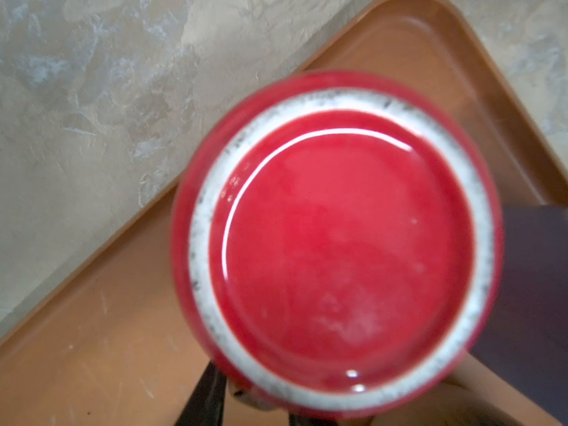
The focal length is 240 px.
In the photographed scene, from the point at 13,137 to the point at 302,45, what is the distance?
17.7cm

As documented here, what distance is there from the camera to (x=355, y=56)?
0.447 feet

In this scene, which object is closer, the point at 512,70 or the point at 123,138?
the point at 123,138

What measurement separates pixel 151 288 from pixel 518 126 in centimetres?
22.3

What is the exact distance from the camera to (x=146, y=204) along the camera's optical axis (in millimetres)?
135

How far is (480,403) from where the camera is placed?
0.142 metres

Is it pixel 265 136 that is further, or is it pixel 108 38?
pixel 108 38

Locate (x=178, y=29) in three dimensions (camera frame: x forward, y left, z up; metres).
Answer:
(0.127, 0.060, 0.098)

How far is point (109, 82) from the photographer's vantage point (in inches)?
4.93

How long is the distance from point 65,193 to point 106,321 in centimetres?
7.6

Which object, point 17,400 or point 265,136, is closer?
point 265,136

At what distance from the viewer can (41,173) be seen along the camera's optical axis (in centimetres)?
12.6

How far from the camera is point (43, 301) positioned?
122 millimetres

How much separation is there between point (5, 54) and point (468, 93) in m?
0.266

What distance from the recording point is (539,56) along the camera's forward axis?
0.152m

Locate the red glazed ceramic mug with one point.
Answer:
[336, 243]

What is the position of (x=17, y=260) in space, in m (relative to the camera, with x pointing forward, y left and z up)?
(0.129, 0.163, -0.027)

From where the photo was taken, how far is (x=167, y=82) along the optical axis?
0.129 m
